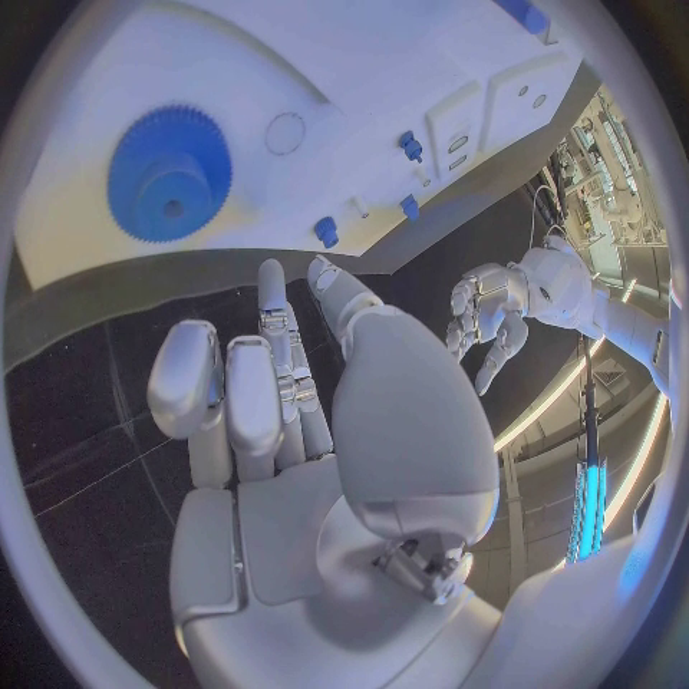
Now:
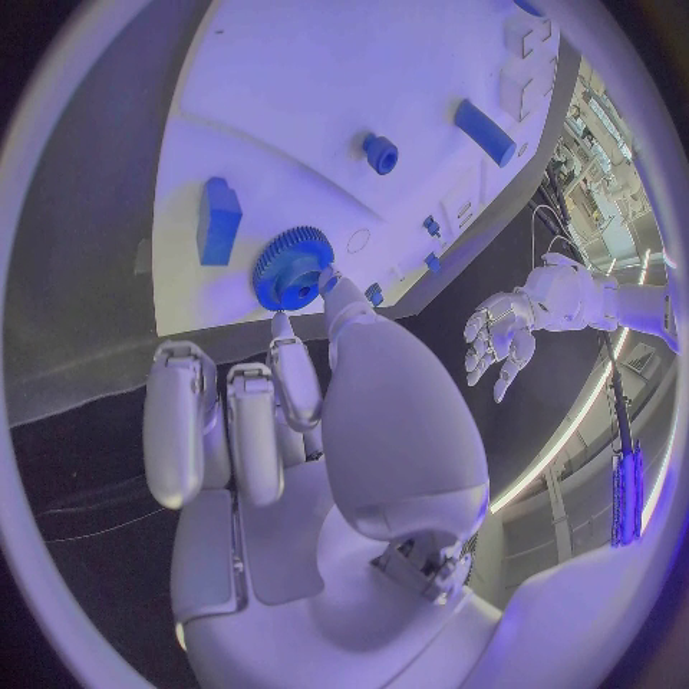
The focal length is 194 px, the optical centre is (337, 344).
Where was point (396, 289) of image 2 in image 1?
[359, 230]
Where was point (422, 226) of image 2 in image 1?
[398, 144]
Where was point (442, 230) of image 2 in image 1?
[426, 160]
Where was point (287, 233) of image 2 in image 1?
[148, 115]
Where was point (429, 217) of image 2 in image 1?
[409, 133]
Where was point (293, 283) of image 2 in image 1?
[150, 189]
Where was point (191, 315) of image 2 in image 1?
[57, 256]
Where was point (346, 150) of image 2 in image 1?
out of view
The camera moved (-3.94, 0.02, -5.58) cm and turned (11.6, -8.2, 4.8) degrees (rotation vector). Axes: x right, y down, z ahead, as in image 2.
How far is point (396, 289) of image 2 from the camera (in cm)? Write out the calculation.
Same point in image 1: (359, 230)
Lens distortion: too large to triangulate
Estimated depth ≈ 32.5 cm
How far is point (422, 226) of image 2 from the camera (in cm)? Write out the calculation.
Same point in image 1: (398, 144)
Lens distortion: too large to triangulate
Estimated depth ≈ 19.3 cm
